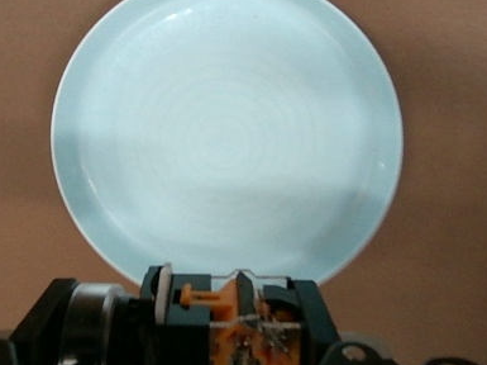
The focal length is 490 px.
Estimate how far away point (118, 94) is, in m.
0.270
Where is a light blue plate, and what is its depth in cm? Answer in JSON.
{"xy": [228, 115], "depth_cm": 26.9}
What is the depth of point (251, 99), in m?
0.266
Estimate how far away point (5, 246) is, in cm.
30.4
